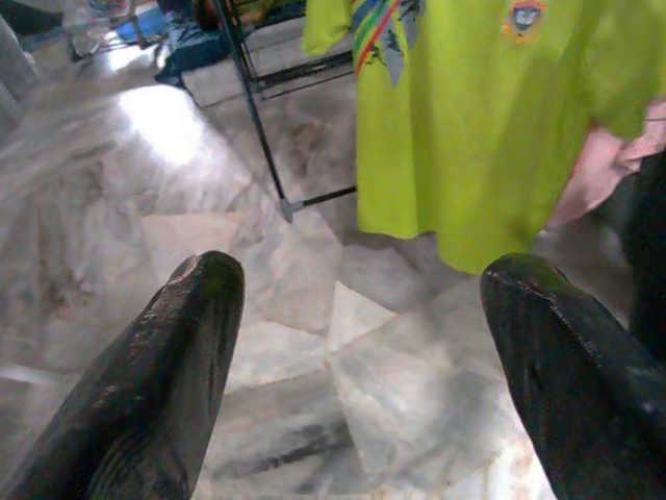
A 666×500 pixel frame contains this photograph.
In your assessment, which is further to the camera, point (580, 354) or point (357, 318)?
point (357, 318)

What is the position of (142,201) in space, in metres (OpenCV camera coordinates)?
(-0.549, -0.134, 1.177)

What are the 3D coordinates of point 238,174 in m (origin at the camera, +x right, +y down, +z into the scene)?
(-0.281, -0.213, 1.201)

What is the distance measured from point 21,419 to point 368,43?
3.103 feet

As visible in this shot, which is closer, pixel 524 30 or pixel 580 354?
pixel 580 354

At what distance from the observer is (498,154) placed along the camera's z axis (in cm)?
57.6

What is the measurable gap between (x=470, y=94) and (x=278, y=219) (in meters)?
0.623

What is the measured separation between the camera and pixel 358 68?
60.7 cm

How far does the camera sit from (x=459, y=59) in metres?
0.524

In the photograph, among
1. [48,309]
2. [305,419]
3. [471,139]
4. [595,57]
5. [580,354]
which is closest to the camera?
[580,354]

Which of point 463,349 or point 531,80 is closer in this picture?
point 531,80

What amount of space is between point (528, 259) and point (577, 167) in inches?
23.52

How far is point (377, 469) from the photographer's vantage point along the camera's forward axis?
0.668 meters

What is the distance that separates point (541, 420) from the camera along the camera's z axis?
75mm

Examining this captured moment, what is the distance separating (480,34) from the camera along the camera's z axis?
496mm

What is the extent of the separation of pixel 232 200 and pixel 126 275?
1.056 feet

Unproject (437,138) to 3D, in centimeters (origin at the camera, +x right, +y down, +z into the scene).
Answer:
(14.3, -15.9, 60.1)

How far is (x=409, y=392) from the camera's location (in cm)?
73.7

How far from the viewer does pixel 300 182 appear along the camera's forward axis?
44.45 inches

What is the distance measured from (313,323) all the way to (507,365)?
0.786 meters

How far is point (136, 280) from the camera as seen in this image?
99.2 centimetres

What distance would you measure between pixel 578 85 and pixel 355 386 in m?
0.572

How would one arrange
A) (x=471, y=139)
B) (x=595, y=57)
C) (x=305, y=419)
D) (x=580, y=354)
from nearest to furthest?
(x=580, y=354), (x=595, y=57), (x=471, y=139), (x=305, y=419)
